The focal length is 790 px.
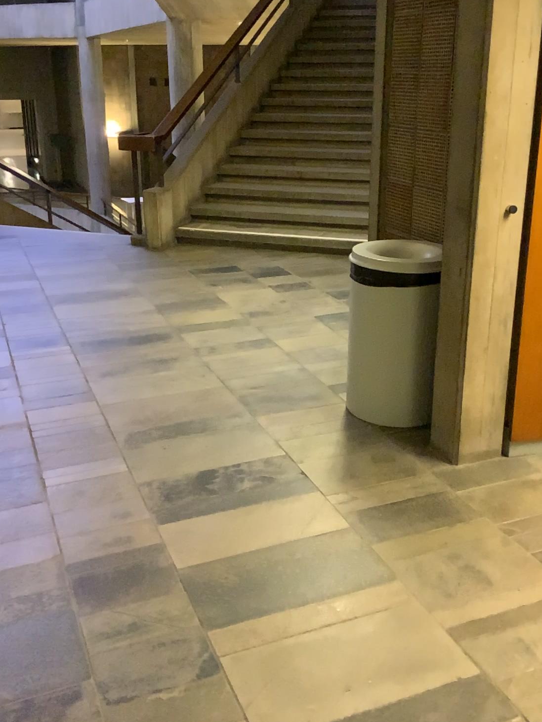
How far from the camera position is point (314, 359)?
4.14 meters

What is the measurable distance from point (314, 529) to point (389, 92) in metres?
2.11

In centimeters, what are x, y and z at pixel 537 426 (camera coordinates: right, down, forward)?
(106, 26, 312)

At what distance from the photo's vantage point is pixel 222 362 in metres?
4.05

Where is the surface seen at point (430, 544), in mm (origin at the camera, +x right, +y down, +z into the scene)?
(509, 586, 2549)

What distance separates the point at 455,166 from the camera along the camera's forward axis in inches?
106

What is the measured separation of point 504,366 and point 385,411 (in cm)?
57

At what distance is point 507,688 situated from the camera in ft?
6.47

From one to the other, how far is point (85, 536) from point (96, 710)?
0.75 meters

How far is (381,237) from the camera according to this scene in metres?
4.13

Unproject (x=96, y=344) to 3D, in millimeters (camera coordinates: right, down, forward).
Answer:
(-947, -92, 4291)

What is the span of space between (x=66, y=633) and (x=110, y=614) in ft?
0.41

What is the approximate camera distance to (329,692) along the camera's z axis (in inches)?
77.2

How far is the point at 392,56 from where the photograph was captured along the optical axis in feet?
11.8

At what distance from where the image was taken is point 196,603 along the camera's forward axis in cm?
227

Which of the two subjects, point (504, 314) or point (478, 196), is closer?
point (478, 196)

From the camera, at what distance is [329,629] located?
2171 mm

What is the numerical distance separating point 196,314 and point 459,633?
9.81ft

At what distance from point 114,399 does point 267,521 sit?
1.21 metres
